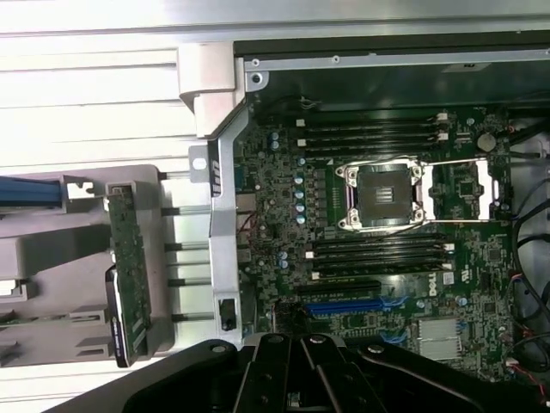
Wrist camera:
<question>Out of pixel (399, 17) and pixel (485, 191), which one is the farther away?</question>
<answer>pixel (399, 17)</answer>
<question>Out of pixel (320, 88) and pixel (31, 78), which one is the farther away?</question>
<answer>pixel (31, 78)</answer>
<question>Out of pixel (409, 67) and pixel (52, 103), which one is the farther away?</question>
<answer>pixel (52, 103)</answer>
